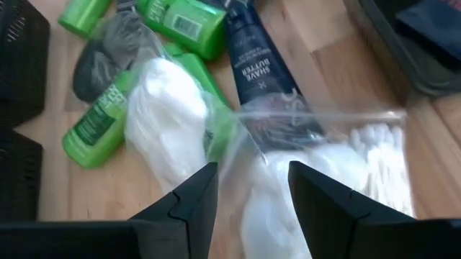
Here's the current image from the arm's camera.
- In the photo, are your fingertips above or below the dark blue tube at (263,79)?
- Below.
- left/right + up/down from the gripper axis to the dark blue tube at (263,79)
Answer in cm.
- Right by 0.7 cm, then up by 3.3 cm.
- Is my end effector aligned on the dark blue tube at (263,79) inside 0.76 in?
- No.
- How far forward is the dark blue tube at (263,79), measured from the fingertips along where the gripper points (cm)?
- 5.5 cm.
